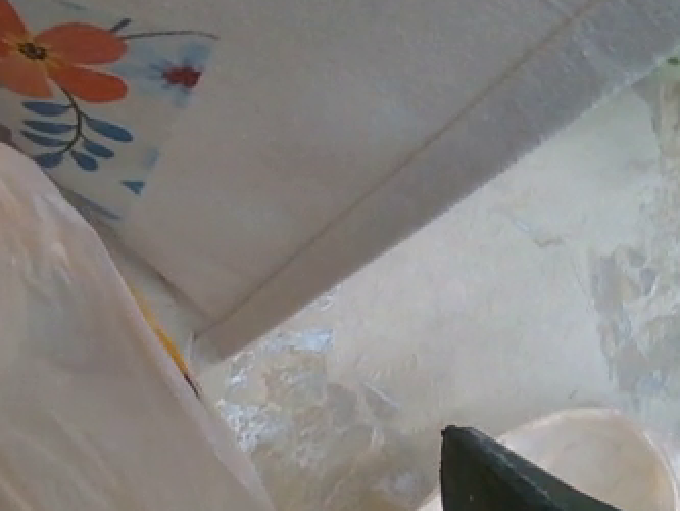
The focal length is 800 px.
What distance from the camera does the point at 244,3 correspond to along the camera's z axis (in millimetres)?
126

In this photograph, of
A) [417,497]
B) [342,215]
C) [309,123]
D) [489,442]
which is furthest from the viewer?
[417,497]

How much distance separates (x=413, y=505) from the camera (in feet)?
1.069

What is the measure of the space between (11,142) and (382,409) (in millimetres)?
184

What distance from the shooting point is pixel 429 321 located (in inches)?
13.65

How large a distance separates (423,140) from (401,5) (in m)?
0.038

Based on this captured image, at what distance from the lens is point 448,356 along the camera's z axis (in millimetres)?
349

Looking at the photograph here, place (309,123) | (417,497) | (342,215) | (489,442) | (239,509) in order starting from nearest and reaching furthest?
(489,442) < (309,123) < (342,215) < (239,509) < (417,497)

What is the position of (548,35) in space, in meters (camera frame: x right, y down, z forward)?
(0.030, -0.032, 0.124)

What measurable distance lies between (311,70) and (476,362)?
23.8 centimetres

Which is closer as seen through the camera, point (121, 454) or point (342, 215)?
point (342, 215)

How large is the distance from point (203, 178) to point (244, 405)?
0.126m

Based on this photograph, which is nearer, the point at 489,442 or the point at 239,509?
the point at 489,442

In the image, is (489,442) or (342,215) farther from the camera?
(342,215)

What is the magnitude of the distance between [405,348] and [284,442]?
0.069 meters

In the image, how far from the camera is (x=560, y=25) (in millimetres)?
121

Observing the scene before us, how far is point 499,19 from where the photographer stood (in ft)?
0.400

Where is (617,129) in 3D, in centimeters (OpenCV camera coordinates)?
(14.2, -6.4, 43.5)

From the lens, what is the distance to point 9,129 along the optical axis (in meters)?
0.199

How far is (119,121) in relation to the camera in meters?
0.176

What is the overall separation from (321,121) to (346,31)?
0.029 m

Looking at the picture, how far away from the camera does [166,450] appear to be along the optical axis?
0.692 ft

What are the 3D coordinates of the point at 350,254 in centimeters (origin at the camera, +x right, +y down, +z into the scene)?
(0.2, 0.0, 19.3)
